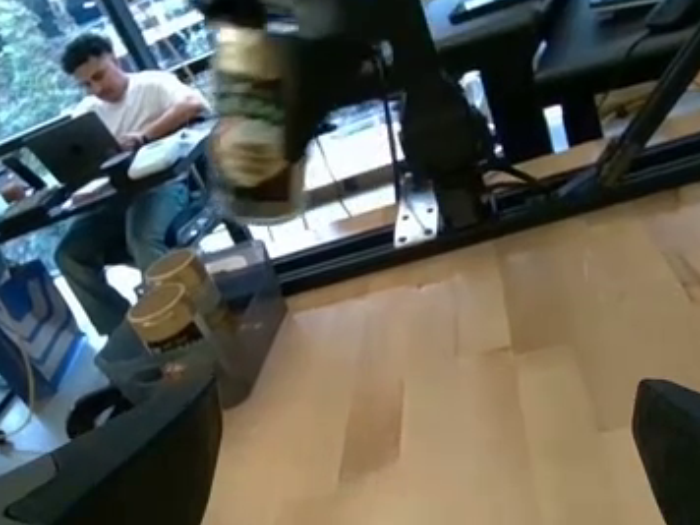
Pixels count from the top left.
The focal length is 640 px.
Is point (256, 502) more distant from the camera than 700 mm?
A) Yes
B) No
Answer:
B
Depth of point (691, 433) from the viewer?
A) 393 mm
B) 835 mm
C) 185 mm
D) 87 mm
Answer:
D
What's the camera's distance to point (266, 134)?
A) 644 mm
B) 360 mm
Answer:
B
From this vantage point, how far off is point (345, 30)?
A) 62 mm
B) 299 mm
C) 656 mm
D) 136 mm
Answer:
B
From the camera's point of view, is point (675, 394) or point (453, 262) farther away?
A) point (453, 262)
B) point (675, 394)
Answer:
A
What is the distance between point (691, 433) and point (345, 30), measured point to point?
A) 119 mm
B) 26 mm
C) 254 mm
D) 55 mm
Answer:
C
